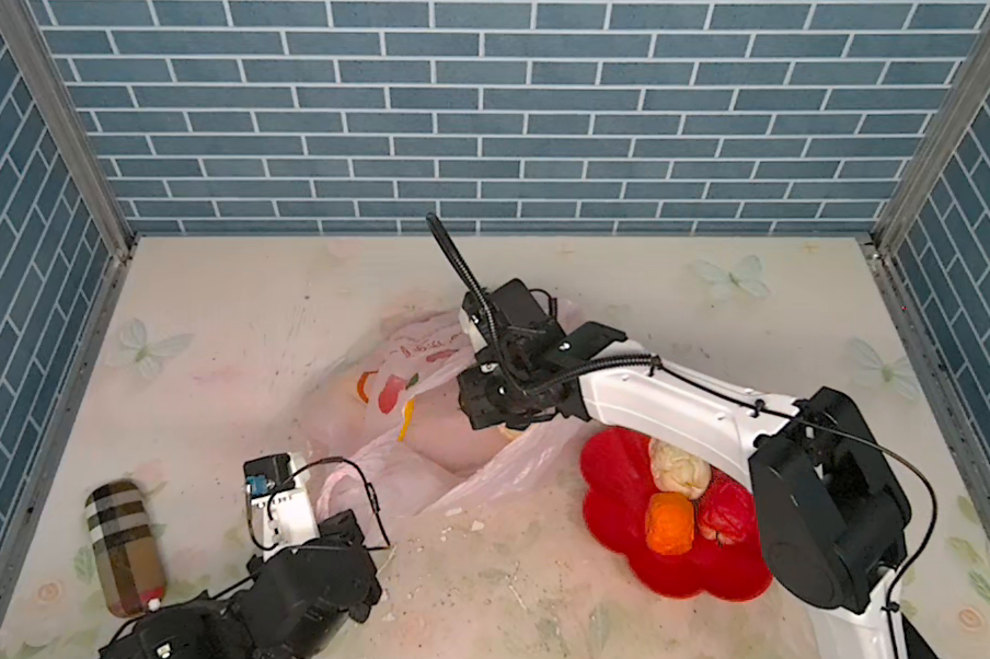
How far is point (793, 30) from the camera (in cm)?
100.5
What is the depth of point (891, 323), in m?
1.164
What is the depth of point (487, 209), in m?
1.231
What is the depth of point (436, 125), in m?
1.118
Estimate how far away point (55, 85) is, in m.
1.042
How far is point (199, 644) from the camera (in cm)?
53.8
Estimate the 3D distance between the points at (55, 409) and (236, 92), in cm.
49.4
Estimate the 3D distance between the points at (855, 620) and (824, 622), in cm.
2.2
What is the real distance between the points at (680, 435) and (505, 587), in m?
0.365
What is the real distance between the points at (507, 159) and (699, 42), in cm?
30.2
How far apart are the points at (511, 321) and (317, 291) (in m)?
0.495
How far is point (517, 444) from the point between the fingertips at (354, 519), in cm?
17.8
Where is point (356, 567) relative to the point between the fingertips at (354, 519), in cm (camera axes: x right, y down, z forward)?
3.0, -1.5, -18.8
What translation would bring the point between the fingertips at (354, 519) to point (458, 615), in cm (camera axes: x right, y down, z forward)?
9.6, 13.4, 11.3
